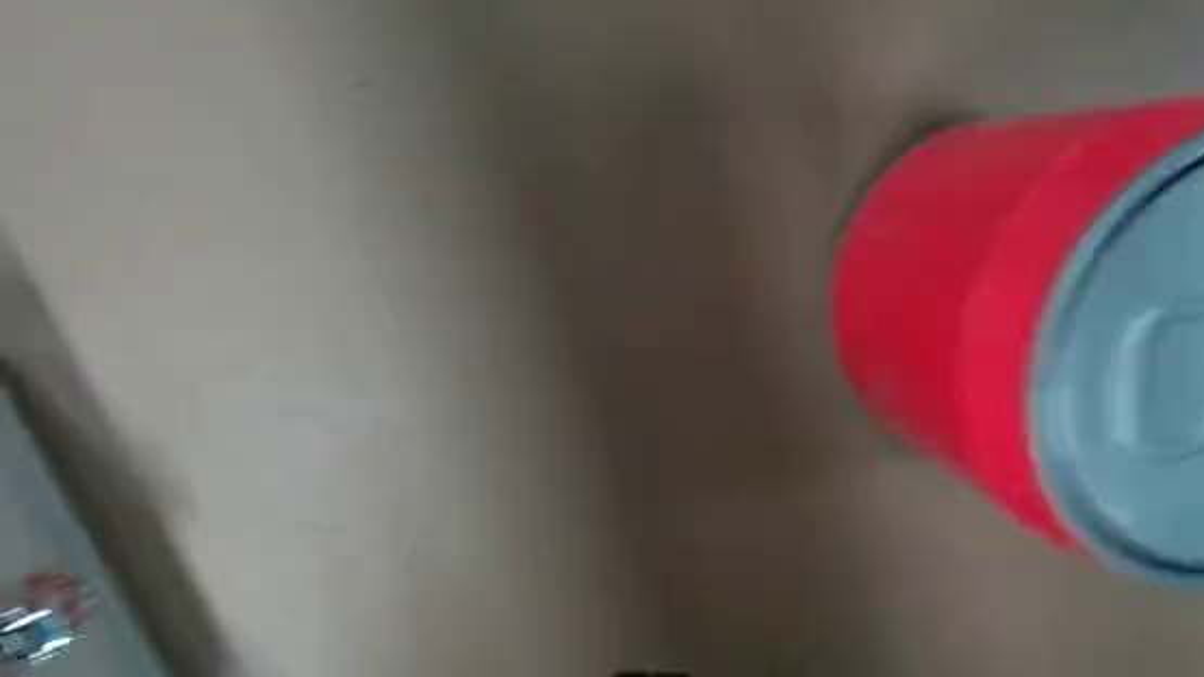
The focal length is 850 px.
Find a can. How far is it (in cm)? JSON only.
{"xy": [1116, 309], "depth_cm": 27.9}
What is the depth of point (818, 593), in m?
0.51
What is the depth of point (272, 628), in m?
0.47
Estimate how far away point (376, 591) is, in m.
0.47
